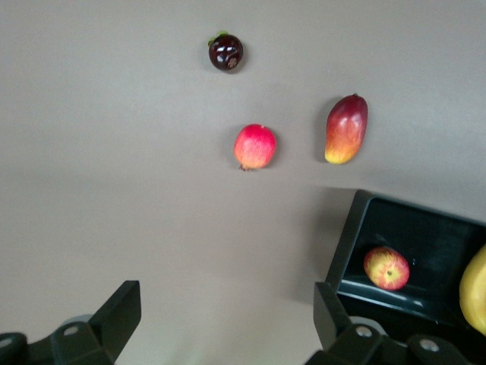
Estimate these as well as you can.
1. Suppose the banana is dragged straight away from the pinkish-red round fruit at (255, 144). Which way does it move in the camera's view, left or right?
Right
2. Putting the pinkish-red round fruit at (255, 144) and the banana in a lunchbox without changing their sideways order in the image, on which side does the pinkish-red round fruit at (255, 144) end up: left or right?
Left
